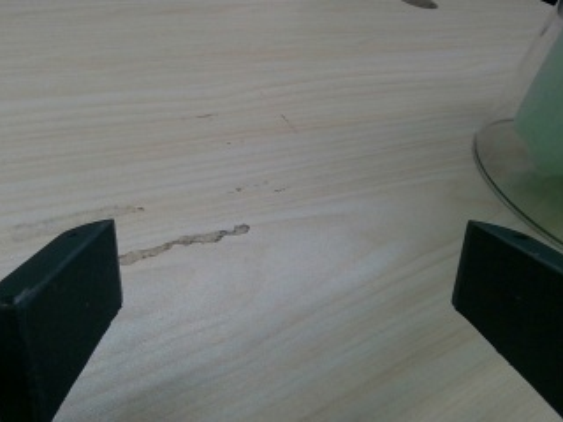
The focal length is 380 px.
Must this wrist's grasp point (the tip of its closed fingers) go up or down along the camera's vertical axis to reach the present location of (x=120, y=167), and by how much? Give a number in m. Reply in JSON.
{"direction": "up", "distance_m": 0.026}

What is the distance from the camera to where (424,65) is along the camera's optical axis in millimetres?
318

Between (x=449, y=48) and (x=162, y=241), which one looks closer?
(x=162, y=241)

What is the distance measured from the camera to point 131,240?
0.466 ft

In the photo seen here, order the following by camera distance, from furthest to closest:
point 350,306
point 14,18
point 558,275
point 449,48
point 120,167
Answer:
point 449,48 → point 14,18 → point 120,167 → point 350,306 → point 558,275

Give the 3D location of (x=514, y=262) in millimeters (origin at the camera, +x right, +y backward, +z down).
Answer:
(49, -84, 11)

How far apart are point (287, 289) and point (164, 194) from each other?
6.7 cm

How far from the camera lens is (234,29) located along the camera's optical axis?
297 millimetres

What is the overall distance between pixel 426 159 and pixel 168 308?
0.166 m

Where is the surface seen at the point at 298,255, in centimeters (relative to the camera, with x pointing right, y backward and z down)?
(0.6, -15.4, 1.8)

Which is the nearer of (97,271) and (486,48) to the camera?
(97,271)

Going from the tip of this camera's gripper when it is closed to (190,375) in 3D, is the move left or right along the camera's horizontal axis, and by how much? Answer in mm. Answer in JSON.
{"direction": "left", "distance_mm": 29}

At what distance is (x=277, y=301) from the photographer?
13.8 centimetres

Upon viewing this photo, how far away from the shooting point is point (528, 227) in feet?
0.652

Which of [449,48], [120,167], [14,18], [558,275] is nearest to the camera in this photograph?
[558,275]

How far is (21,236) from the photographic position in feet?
0.436

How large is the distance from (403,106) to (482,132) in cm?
5.1

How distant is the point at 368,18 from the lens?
1.228 feet

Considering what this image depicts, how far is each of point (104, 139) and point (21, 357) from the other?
0.143 meters

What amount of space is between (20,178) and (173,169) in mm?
64

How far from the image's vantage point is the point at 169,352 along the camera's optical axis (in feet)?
0.383

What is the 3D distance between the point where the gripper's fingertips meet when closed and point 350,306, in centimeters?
4.8

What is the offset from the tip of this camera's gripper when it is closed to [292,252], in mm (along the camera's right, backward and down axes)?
(3, -42, 10)

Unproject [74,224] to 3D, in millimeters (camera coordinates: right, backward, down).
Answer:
(-80, -141, 5)

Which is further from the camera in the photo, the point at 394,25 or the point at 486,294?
the point at 394,25

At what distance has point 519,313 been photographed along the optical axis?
0.083 meters

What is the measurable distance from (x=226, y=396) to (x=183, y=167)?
0.338 feet
